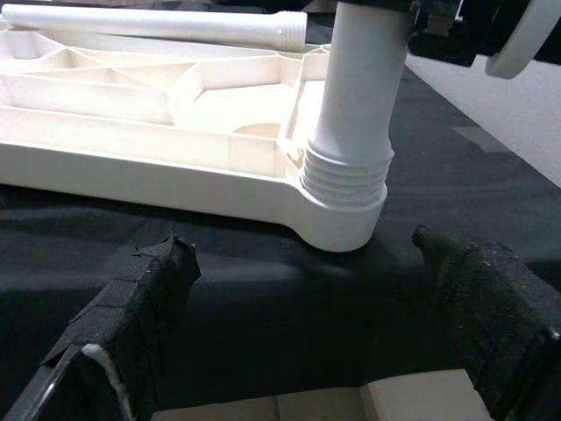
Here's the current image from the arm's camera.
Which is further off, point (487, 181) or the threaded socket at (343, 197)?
point (487, 181)

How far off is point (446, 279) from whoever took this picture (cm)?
about 8.8 cm

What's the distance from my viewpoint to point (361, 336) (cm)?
about 21.4 cm

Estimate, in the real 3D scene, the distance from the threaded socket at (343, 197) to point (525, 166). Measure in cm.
about 21.8 cm

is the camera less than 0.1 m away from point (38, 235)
no

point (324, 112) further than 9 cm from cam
yes

